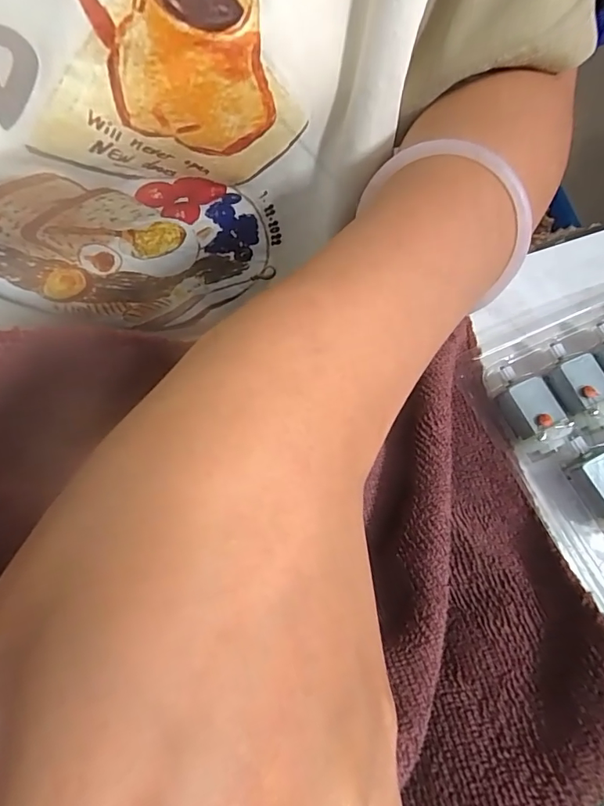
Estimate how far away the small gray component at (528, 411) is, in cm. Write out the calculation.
Edges: (512, 384), (539, 439)
Physical span ~ 2.2 cm
Apparent span = sqrt((539 - 512)**2 + (439 - 384)**2) = 61 px
Focal length ~ 460 px
Distance = focal length * physical span / apparent span = 460 * 2.2 / 61 = 16.6 cm
